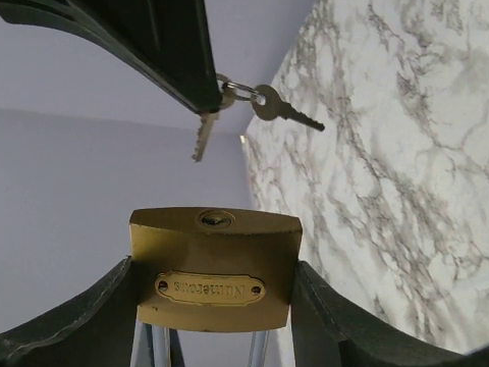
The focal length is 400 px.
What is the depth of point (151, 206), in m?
0.919
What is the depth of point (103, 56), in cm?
83.5
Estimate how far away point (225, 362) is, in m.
0.815
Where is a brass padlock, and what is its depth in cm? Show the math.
Position in the image: (215, 268)
Opposite edges: (134, 270), (293, 270)
Apparent size = 293 - 134 = 159 px
Real size ~ 5.4 cm
Depth = focal length * real size / apparent size = 400 * 5.4 / 159 = 13.6 cm
